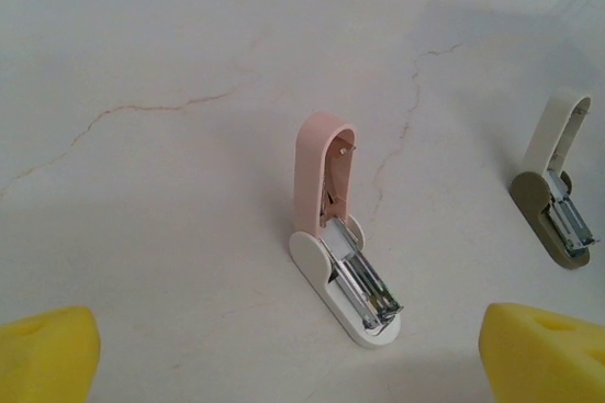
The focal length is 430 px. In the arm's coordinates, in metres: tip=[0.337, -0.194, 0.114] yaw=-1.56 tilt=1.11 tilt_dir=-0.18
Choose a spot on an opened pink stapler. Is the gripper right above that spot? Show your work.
Opened pink stapler: at (342, 255)
Going straight down, the gripper lands at: (202, 393)
Offset right in the image ≈ 0.055 m
Offset up in the image ≈ 0.057 m
Image right, in the arm's axes = (cos(yaw), sin(yaw)) = (cos(-1.56), sin(-1.56)) = (0.011, -1.000)
Image up, in the arm's axes = (-sin(yaw), cos(yaw)) = (1.000, 0.011)
Move = offset right * image right + offset up * image up = 0.055 * (0.011, -1.000) + 0.057 * (1.000, 0.011) = (0.058, -0.054) m
New position = tip + move = (0.337, -0.194) + (0.058, -0.054) = (0.395, -0.248) m
Distance to move = sqrt(0.058^2 + (-0.054)^2) = 0.079 m
Lined up (within 0.02 m)? 0.079 >= 0.02, so no
